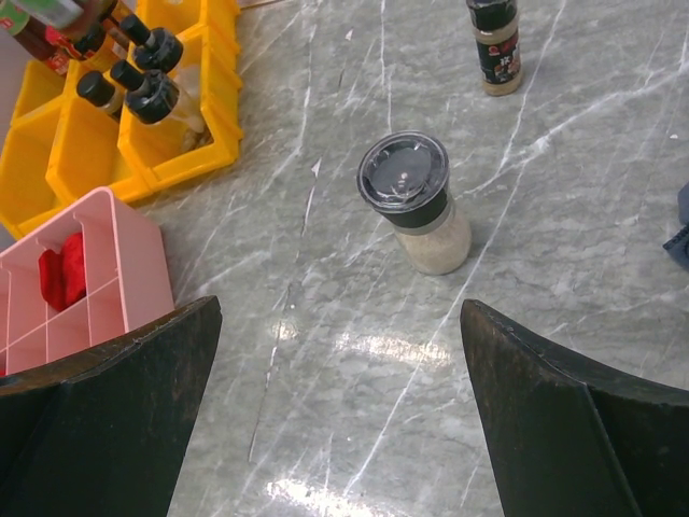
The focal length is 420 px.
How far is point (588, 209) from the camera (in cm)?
35.4
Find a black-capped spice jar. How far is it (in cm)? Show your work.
Pixel: (491, 27)
Edge pixels: (478, 49), (518, 42)
Apparent size = sqrt((518 - 478)^2 + (49 - 42)^2) = 41 px
Physical size ≈ 3.5 cm
Depth = focal length * physical size / apparent size = 420 * 3.5 / 41 = 35.9 cm
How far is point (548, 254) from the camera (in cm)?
35.3
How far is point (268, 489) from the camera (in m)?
0.368
